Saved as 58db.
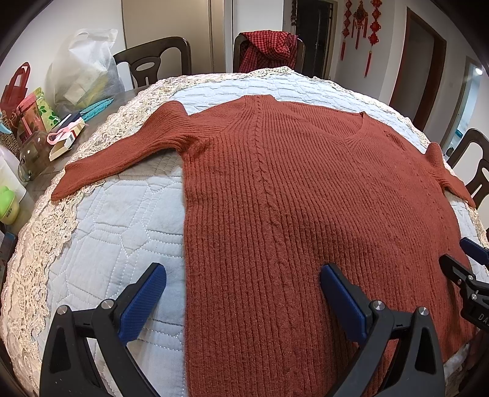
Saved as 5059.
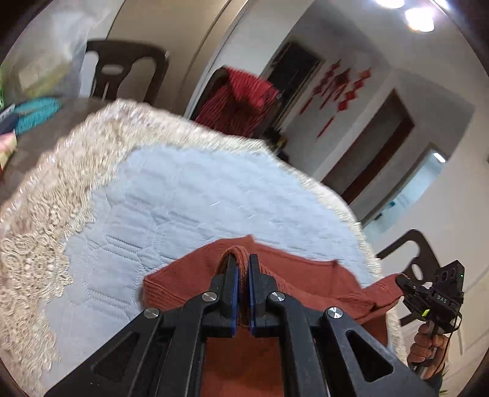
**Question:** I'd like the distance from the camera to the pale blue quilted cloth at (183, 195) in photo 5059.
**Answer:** 251 millimetres

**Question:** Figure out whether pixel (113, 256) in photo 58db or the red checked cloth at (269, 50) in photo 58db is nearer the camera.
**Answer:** Pixel (113, 256) in photo 58db

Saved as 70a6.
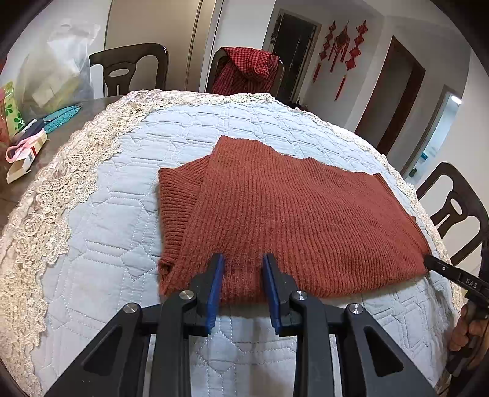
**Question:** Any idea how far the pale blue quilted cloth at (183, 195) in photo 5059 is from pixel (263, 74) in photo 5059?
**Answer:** 3305 millimetres

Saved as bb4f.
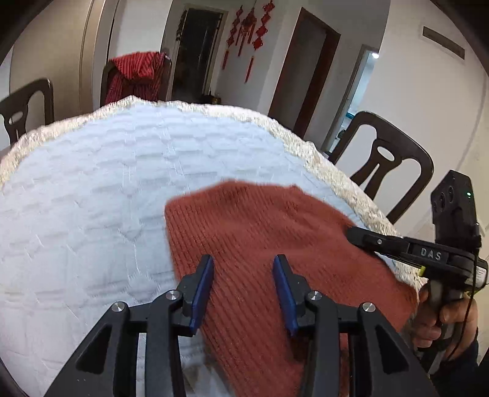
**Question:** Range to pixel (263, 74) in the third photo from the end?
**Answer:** 2595 millimetres

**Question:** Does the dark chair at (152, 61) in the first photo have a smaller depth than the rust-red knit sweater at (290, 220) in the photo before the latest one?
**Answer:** No

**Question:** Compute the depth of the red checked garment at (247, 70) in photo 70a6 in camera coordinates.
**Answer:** 742 millimetres

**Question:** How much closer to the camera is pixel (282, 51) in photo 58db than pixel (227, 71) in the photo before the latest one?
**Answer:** 130 millimetres

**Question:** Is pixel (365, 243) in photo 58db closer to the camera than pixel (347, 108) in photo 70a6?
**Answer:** Yes

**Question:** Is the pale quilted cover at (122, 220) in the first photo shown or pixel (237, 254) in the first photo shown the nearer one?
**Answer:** Pixel (237, 254) in the first photo shown

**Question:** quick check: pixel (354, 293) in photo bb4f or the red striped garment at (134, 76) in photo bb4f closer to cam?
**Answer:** Pixel (354, 293) in photo bb4f

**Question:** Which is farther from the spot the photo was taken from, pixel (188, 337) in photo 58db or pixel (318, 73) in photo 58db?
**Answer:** Pixel (318, 73) in photo 58db

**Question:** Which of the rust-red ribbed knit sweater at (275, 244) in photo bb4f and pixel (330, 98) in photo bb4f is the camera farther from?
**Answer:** Pixel (330, 98) in photo bb4f

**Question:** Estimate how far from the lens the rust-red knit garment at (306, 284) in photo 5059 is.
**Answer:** 227 millimetres

